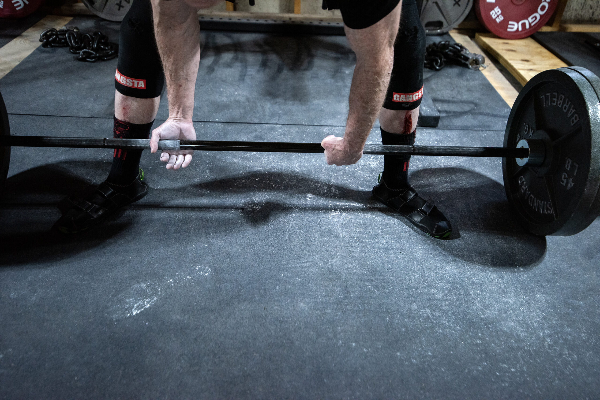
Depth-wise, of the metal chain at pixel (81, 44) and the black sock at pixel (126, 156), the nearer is the black sock.
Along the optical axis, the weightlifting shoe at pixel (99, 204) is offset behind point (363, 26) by 36 centimetres.
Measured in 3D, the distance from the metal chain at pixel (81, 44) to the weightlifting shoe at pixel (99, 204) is 117 centimetres.
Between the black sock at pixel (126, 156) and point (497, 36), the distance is 197 centimetres.
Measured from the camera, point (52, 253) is 111 centimetres away.
